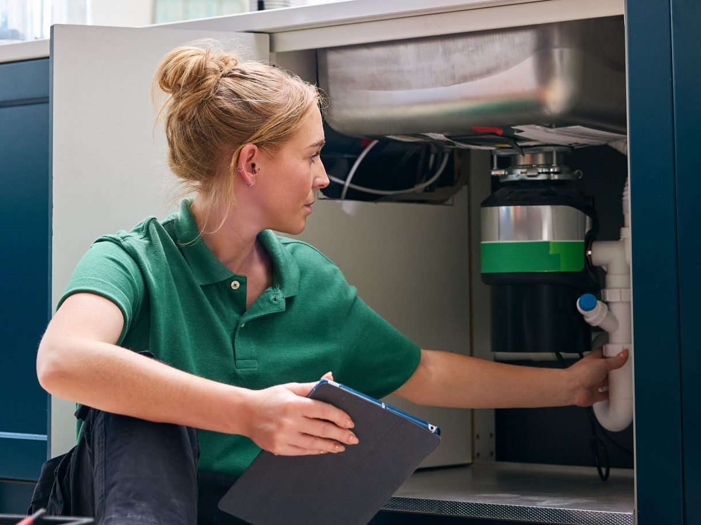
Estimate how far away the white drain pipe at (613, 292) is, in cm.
191.1
